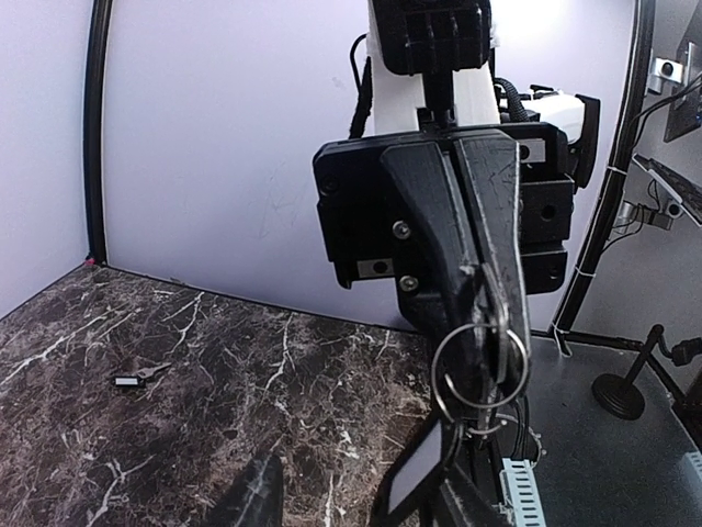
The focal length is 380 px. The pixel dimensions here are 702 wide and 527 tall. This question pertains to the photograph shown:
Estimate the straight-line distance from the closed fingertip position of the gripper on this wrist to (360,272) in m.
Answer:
0.086

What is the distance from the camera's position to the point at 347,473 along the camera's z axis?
36.7 cm

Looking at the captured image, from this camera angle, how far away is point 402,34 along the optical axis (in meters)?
0.097

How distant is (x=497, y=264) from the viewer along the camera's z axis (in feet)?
0.269

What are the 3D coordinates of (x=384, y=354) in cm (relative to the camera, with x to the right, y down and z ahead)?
(6.6, 13.9, 57.8)

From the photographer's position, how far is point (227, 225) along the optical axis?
0.693 meters

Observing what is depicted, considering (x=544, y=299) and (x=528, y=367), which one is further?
(x=544, y=299)

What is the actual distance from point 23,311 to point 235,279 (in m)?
0.423

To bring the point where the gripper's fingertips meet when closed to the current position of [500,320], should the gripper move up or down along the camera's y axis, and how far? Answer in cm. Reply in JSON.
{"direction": "up", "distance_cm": 4.3}

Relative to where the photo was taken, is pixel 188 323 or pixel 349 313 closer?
pixel 188 323

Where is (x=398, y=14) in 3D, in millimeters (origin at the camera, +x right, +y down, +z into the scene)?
(16, -73, 92)

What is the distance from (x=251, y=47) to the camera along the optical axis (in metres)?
0.558

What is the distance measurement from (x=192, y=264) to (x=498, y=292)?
0.745 meters

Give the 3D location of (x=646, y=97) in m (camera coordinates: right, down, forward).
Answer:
(0.543, -0.300, 0.470)

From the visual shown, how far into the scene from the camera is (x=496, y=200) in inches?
3.72

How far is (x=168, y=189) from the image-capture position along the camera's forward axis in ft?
2.235

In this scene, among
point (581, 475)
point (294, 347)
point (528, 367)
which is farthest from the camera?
point (294, 347)

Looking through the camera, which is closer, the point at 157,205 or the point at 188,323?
the point at 188,323

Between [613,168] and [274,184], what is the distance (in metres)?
0.610

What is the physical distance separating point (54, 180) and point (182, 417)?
538 millimetres

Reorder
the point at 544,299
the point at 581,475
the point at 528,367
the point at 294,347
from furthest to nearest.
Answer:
the point at 544,299 → the point at 294,347 → the point at 581,475 → the point at 528,367

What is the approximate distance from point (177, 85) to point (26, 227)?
389mm

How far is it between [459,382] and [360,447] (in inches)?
14.85

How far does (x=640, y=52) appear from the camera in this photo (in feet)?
1.438

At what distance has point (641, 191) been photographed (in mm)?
561

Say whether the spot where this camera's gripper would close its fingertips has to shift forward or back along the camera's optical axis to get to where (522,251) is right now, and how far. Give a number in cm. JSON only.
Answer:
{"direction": "forward", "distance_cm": 4.5}

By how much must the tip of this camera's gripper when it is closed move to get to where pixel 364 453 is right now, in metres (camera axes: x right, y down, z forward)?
(0.023, 0.162, 0.303)
